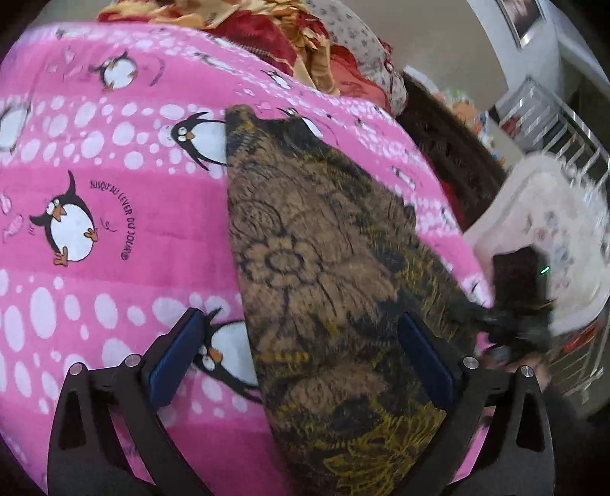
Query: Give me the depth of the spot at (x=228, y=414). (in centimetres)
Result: 7.8
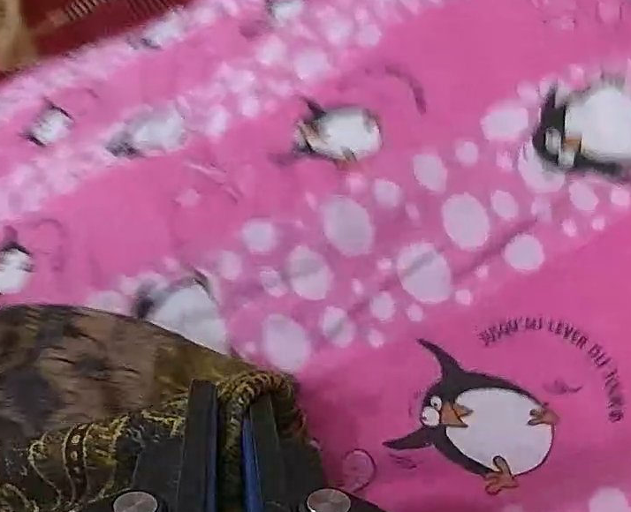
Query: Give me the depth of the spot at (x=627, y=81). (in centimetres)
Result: 17.4
